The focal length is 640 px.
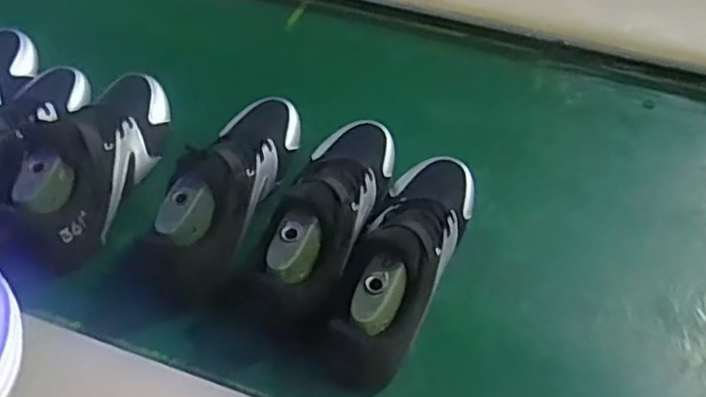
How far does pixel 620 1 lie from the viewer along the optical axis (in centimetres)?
119.1

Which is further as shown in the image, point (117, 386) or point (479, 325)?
point (479, 325)

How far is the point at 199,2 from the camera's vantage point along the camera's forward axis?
926mm

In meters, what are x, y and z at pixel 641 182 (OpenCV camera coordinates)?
(0.314, -0.017, 0.695)

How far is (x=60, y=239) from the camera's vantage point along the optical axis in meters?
0.607

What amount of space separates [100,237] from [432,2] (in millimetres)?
507

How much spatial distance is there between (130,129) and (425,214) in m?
0.335

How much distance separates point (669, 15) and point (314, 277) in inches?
33.45

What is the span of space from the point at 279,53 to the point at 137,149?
257 mm

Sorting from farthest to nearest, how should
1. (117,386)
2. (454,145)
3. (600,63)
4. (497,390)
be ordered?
(600,63)
(454,145)
(497,390)
(117,386)

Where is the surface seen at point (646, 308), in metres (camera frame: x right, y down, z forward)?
(0.279, 0.104, 0.603)

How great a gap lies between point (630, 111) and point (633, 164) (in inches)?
3.33

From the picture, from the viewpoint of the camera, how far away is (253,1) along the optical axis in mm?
912

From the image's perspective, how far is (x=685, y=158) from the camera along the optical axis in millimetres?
722

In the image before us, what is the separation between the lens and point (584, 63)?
32.21 inches

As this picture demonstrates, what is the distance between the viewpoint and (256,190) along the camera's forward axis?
25.00 inches

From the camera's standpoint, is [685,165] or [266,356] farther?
[685,165]

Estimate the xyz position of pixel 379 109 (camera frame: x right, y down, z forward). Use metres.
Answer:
(0.032, -0.105, 0.765)

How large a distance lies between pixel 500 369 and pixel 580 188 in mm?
238

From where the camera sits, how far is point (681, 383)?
1.818ft

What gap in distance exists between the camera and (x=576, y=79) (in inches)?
31.35

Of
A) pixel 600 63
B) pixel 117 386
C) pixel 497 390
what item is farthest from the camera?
pixel 600 63

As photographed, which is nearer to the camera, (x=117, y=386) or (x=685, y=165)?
(x=117, y=386)
